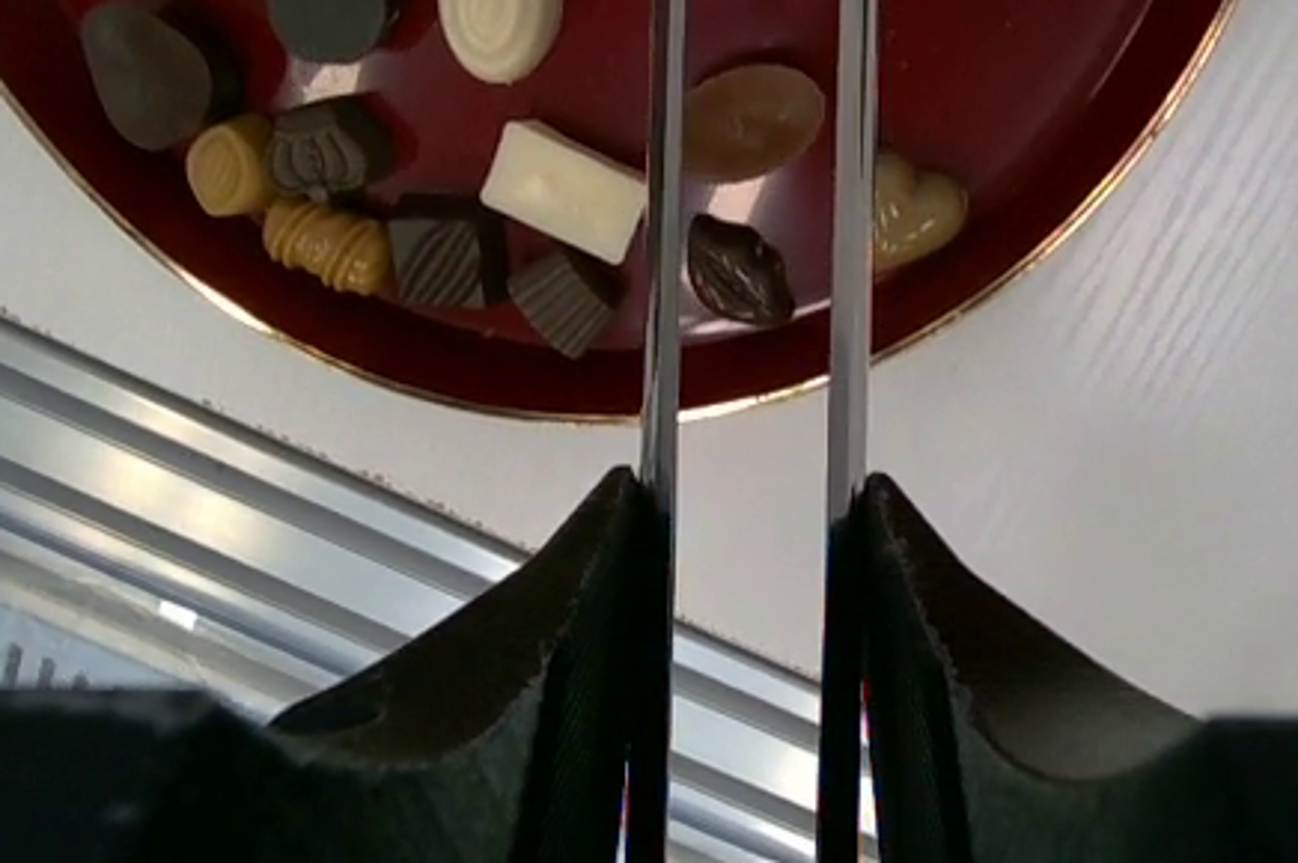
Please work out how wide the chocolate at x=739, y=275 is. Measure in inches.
Around 1.0 in, I'd say.

